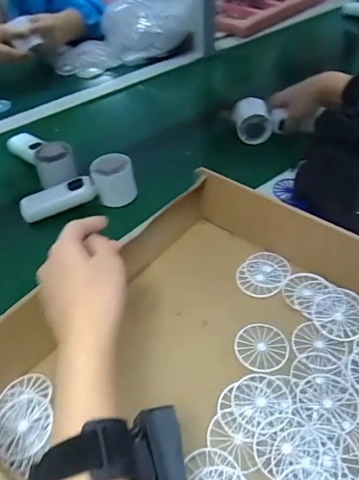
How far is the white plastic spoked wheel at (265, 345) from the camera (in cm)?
39.9
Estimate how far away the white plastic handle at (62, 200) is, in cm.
55.7
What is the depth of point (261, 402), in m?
0.36
